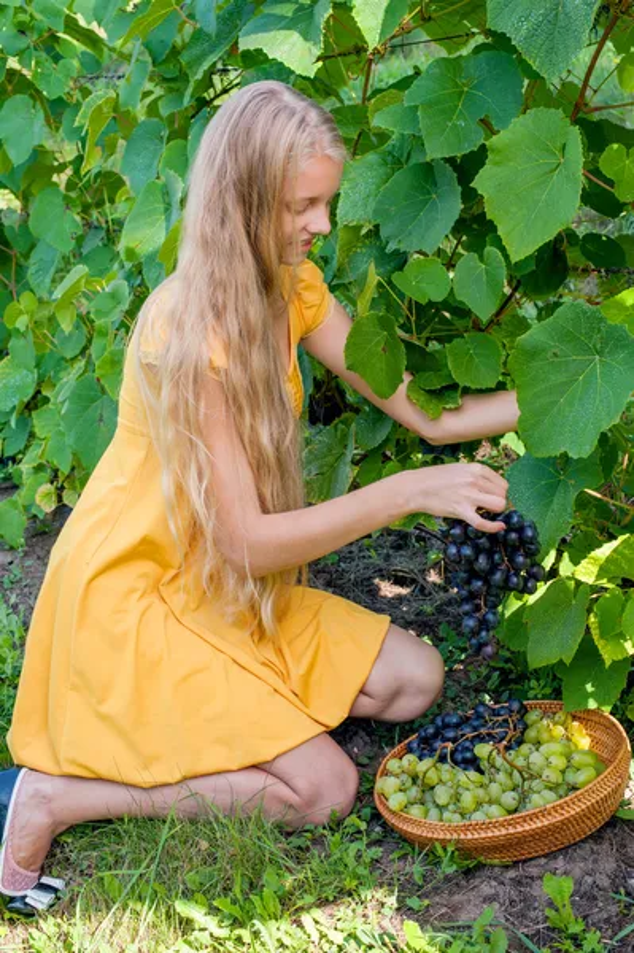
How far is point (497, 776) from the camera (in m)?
2.18
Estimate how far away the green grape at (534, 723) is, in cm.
230.5
